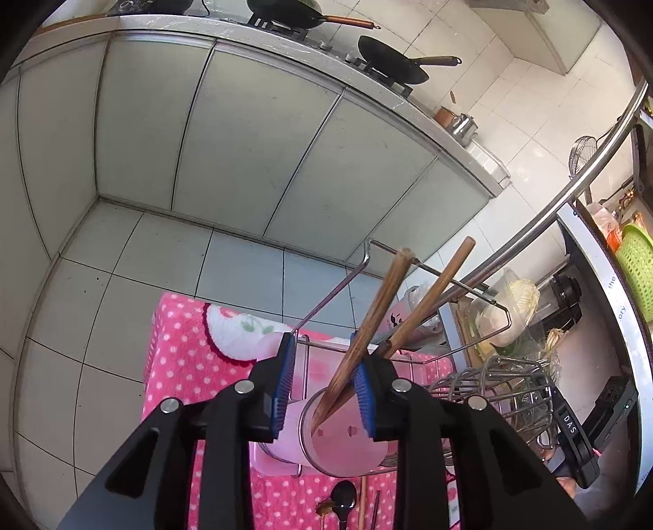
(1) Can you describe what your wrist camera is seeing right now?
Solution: I'm looking at a kitchen through a wide, distorted lens, with pale cabinets, a tiled floor and black pans on a stove at the top. Below my view's centre, a metal wire rack holds pink containers, with wooden utensils in front of them, over a pink cloth with white dots. More kitchen items, including a green basket, are crowded along the right side.
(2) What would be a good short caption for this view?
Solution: Gripper reaching toward wooden utensils in a kitchen
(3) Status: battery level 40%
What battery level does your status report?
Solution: 40%
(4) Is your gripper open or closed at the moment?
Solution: My gripper is open, with a gap between its two fingers.
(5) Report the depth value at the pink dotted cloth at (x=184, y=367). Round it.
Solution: 0.23 metres
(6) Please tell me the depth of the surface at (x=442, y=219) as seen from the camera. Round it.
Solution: 0.99 metres
